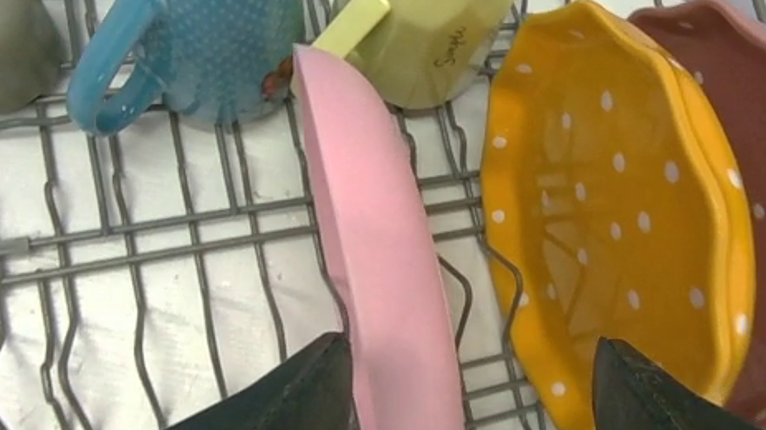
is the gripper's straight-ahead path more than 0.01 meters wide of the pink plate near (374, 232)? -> yep
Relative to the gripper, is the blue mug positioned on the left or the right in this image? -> left
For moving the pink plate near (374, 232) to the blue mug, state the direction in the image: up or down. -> up
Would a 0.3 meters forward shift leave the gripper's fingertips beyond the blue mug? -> yep
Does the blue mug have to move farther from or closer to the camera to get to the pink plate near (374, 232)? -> closer
